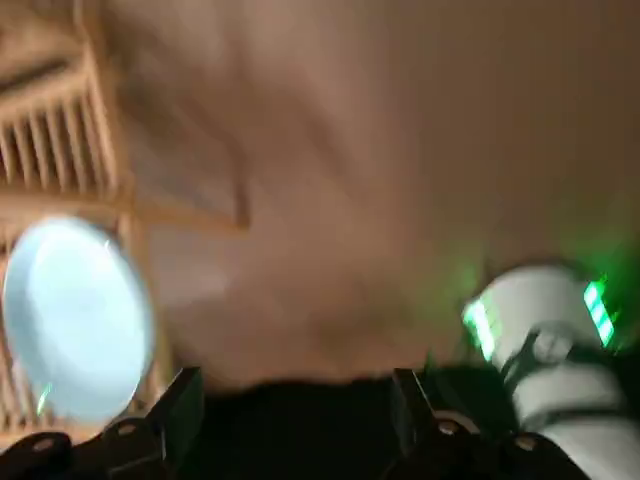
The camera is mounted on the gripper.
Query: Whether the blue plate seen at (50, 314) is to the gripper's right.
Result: nope
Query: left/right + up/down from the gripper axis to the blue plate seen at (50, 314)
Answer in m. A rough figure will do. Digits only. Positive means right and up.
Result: [-0.27, -0.05]
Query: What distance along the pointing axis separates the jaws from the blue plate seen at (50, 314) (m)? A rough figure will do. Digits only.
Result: 0.23
